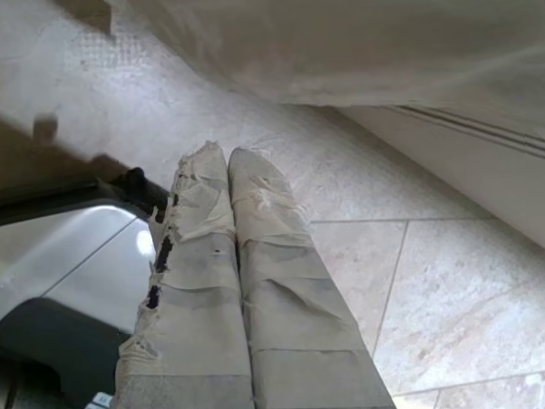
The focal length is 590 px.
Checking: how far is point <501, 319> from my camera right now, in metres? Point <501, 319> has a depth from the camera of 1.140 metres.
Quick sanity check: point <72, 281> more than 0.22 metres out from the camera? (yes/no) Yes.
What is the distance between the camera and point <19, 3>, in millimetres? Point <19, 3> lies at roughly 569 millimetres from the camera.
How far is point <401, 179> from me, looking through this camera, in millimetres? Seen from the camera, point <401, 179> lies at a depth of 901 millimetres.
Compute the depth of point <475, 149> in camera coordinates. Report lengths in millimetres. Point <475, 149> lies at roughly 529 millimetres from the camera.
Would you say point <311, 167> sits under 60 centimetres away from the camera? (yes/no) No.
